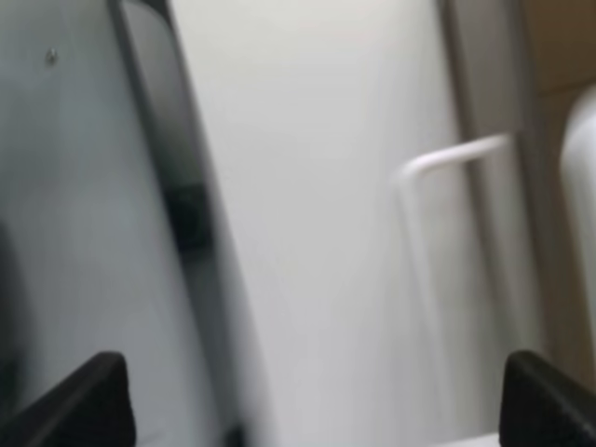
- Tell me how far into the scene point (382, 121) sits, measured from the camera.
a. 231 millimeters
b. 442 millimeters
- a. 231 millimeters
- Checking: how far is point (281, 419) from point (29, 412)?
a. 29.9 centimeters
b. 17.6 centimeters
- b. 17.6 centimeters
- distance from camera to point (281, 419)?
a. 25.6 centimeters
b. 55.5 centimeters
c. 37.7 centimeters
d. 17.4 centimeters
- a. 25.6 centimeters
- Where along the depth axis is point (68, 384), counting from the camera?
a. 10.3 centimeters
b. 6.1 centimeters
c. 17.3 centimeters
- a. 10.3 centimeters
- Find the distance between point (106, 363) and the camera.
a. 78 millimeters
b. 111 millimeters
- b. 111 millimeters
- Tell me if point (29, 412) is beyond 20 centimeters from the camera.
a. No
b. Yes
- a. No
